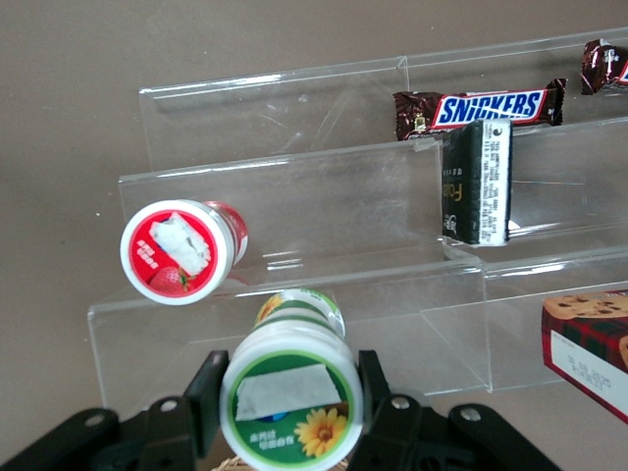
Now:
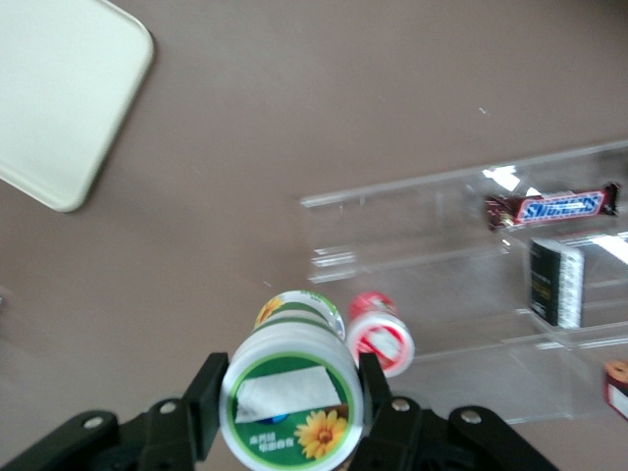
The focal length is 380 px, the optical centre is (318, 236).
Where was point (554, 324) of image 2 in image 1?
[473, 241]
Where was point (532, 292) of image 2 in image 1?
[444, 206]
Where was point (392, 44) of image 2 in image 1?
out of view
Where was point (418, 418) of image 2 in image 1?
on the gripper
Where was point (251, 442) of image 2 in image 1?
moved
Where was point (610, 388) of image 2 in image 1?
[553, 336]
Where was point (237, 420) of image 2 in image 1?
moved
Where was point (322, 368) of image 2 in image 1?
moved
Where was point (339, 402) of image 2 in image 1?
moved
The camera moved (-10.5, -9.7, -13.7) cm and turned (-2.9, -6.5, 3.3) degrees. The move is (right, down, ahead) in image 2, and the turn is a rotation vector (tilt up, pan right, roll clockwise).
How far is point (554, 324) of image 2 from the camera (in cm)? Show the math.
Match in image 1: (473, 241)
Lens distortion: small
With the camera's turn undone = (473, 241) rotated by (2.9, 6.5, -3.3) degrees = (526, 211)
Shift in y = 211 − 324 = -113 px
Pixels from centre = 211 − 236 = -25 px
Depth = (focal length × move down − pixels from centre × move ahead) / shift = (380 × (-9.7) − (-25) × (-13.7)) / (-113) = (-3686 − 342.5) / (-113) = -4028.5 / (-113) = 35.7 cm
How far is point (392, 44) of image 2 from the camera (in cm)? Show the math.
Match in image 1: out of view, so can't triangulate
Depth ≈ 44.9 cm
